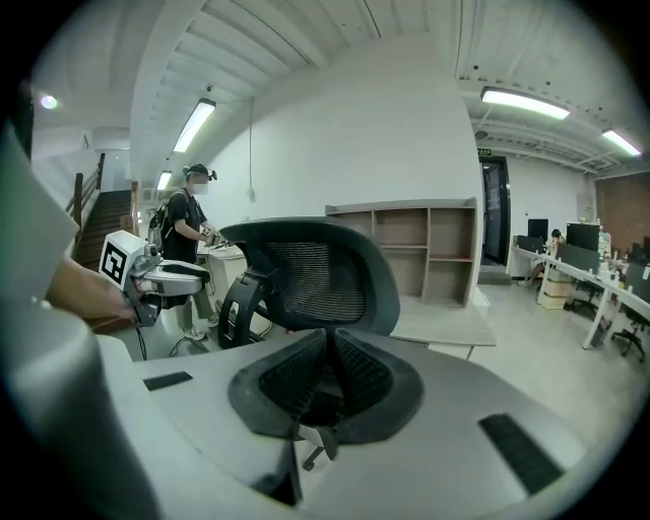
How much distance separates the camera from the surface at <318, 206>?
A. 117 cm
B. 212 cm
A
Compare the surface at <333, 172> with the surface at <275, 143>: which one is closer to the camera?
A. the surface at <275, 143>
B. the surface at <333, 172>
B
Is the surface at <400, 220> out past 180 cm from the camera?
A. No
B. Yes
A
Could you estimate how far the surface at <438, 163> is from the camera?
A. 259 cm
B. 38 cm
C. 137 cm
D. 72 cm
D
